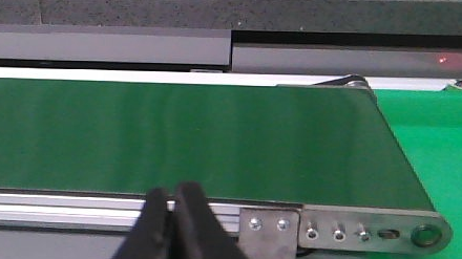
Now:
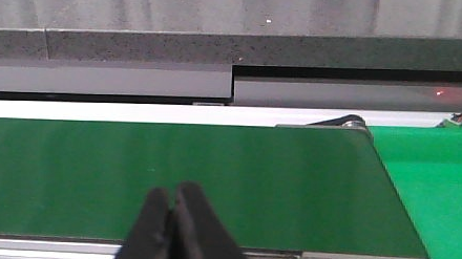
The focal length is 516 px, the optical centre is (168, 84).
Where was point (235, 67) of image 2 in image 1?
[234, 32]
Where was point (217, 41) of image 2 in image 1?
[216, 5]
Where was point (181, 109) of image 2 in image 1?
[178, 74]
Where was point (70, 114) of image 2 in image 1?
[65, 81]
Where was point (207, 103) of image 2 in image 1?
[205, 70]
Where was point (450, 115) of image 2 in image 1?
[454, 81]
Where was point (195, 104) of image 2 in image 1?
[193, 71]
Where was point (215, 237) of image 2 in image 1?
on the gripper
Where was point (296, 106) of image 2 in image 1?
[296, 73]
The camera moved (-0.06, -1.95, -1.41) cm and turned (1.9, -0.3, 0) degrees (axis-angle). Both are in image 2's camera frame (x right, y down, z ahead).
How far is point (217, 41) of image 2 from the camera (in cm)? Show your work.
Same point in image 1: (216, 5)
Lens distortion: small
With the camera's turn undone = (216, 5) rotated by (-1.9, 0.3, 0) degrees = (219, 22)
Shift in y = 22 − 41 = -19 px
Pixels from centre = 22 − 84 = -62 px
Depth = (focal length × move down − pixels from centre × move ahead) / shift = (516 × (-1.95) − (-62) × (-1.41)) / (-19) = (-1006.2 − 87.42) / (-19) = -1093.62 / (-19) = 57.6 cm
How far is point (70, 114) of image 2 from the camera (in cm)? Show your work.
Same point in image 1: (65, 81)
Lens distortion: small
With the camera's turn undone = (65, 81) rotated by (-1.9, 0.3, 0) degrees = (68, 98)
Shift in y = 98 − 114 = -16 px
Pixels from centre = 98 − 84 = 14 px
Depth = (focal length × move down − pixels from centre × move ahead) / shift = (516 × (-1.95) − 14 × (-1.41)) / (-16) = (-1006.2 − (-19.74)) / (-16) = -986.46 / (-16) = 61.7 cm
